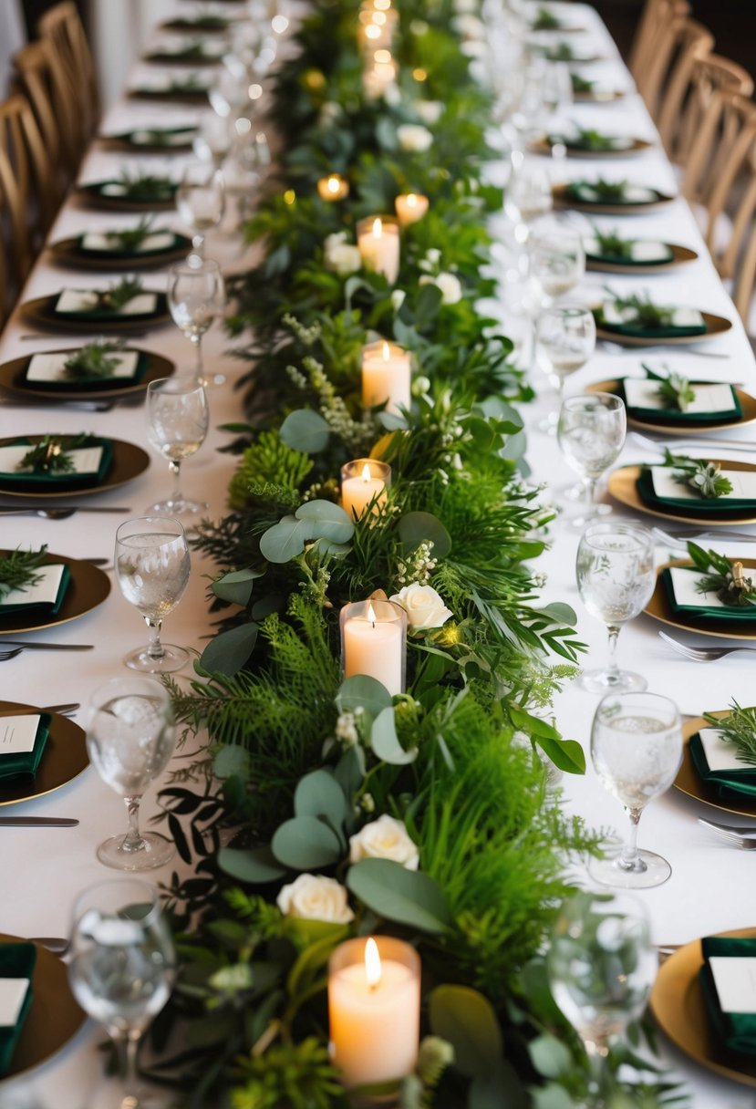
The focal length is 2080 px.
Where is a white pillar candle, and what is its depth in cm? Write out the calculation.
Location: (374, 1010)
Opposite edges: (373, 1082), (377, 937)
Span in pixels = sqrt((377 - 373)^2 + (1082 - 937)^2) = 145 px
Physical span ≈ 11.9 cm
Distance = focal length * physical span / span in pixels = 2080 * 11.9 / 145 = 170.7 cm
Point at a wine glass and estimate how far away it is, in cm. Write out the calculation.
Location: (122, 967)
Opposite edges: (116, 878), (131, 1107)
Span in pixels = sqrt((131 - 116)^2 + (1107 - 878)^2) = 229 px
Physical span ≈ 18.7 cm
Distance = focal length * physical span / span in pixels = 2080 * 18.7 / 229 = 169.9 cm
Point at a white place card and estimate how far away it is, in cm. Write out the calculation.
Location: (59, 360)
Opposite edges: (26, 369), (138, 363)
Span in pixels = sqrt((138 - 26)^2 + (369 - 363)^2) = 112 px
Physical span ≈ 17.8 cm
Distance = focal length * physical span / span in pixels = 2080 * 17.8 / 112 = 330.6 cm
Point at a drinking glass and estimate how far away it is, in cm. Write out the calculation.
Location: (636, 775)
Opposite edges: (628, 888), (637, 693)
Span in pixels = sqrt((637 - 628)^2 + (888 - 693)^2) = 195 px
Physical span ≈ 18.5 cm
Distance = focal length * physical span / span in pixels = 2080 * 18.5 / 195 = 197.3 cm
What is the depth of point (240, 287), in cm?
367.5
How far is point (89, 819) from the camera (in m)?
2.19
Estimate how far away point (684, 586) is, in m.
2.62
